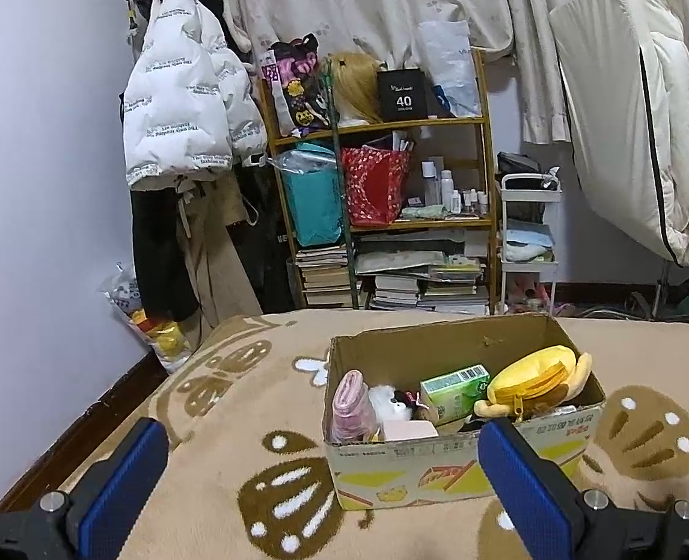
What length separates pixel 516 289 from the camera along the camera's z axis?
130.4cm

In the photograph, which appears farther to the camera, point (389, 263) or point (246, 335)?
point (389, 263)

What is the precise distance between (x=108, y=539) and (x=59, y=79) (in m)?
1.446

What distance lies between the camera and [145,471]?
7.8cm

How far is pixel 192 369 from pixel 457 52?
1100mm

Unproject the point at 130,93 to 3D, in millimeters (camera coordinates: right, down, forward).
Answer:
(-567, -526, 796)

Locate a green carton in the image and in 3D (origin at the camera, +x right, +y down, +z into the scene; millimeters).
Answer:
[456, 391], at (117, 113, 362)

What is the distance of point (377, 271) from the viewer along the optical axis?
4.128 feet

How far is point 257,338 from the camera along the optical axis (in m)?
0.641

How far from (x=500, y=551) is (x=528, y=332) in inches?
9.11

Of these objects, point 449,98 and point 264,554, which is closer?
point 264,554

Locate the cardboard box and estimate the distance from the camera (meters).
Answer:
(450, 463), 0.263 meters

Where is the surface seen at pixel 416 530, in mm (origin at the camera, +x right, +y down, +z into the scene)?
(69, 221, 273)

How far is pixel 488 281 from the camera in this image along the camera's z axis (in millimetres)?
1213

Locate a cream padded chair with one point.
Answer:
[648, 120]

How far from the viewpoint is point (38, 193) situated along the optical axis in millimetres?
843

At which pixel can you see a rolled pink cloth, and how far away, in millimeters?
[352,409], 250 millimeters

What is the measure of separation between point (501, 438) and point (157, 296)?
1.192 meters

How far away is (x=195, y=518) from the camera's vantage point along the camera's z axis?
11.57 inches

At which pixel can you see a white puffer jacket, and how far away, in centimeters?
(185, 102), 82.6 centimeters

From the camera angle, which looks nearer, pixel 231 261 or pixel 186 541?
pixel 186 541

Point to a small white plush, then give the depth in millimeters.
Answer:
(389, 400), 379 millimeters

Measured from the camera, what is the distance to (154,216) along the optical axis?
1032 millimetres
